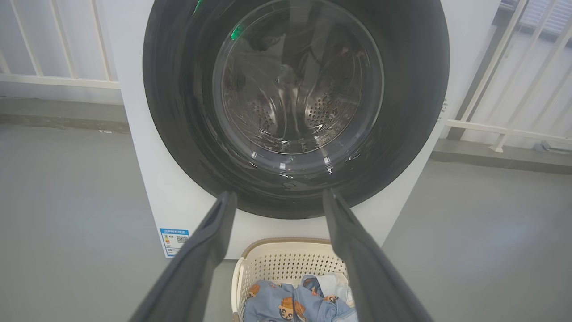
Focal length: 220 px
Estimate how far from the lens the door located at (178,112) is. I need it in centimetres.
34.7
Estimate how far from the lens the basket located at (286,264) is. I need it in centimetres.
53.5
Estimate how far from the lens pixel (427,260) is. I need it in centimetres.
65.8
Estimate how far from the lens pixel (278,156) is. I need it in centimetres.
45.3
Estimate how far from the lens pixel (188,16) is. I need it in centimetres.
28.1
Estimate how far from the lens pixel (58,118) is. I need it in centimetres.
100.9
